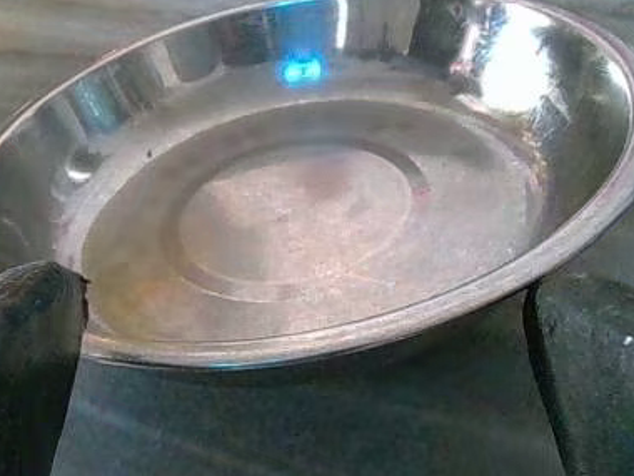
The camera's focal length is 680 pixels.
1. Tell me the distance from the viewpoint to the surface at column 176, row 271.
17.2 cm
2. The surface at column 219, row 99 and the surface at column 32, row 269: distance?
13.7 cm
3. How far would I have to move to get from the surface at column 95, row 137 to the surface at column 211, row 448 in a straight line?
10.6 cm
4. I'd like the distance from the camera to the surface at column 32, row 269.
8.7 cm
5. the depth at the surface at column 95, row 137?
20.0 cm
6. When you look at this photo, can you tell me which of the two, the surface at column 219, row 99 or the surface at column 419, row 428, is positioned farther away from the camera that took it?
the surface at column 219, row 99
7. Depth of the surface at column 211, row 448 from the viewer?
13.9 cm
8. Tell me how far into the scene the surface at column 77, row 283 sits, measured from the camera.
9.5 cm
